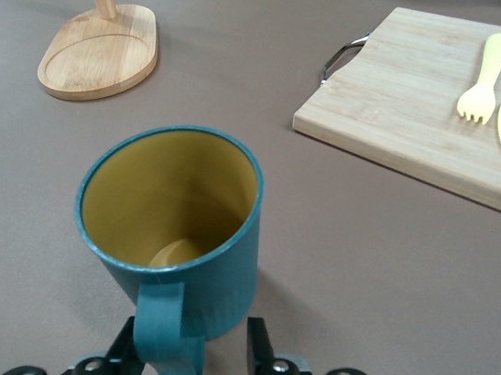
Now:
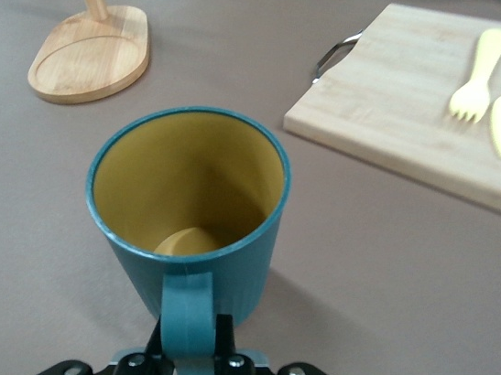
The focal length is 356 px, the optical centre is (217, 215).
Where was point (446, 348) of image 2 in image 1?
[453, 344]
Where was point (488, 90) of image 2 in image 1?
[494, 93]
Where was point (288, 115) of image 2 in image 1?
[296, 115]
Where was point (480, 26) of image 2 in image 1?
[486, 31]
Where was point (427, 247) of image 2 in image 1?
[434, 246]
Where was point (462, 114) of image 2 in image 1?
[469, 117]
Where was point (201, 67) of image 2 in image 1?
[209, 66]
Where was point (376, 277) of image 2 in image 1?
[384, 275]
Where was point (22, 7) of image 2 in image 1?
[30, 5]
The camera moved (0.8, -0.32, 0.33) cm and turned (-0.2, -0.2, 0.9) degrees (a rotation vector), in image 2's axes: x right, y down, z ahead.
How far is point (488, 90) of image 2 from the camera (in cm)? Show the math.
Match in image 1: (494, 93)
Lens distortion: small
Corrected for the turn = (494, 93) rotated by (0.2, 0.2, -0.9) degrees = (494, 87)
Disparity in x = 494 - 488 = 6 px, too small to triangulate
Depth ≈ 29.2 cm
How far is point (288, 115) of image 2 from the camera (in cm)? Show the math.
Match in image 1: (296, 115)
Lens distortion: small
Corrected for the turn = (296, 115) rotated by (0.2, 0.2, -0.9) degrees = (296, 112)
Disparity in x = 296 - 288 = 8 px, too small to triangulate
Depth ≈ 30.3 cm
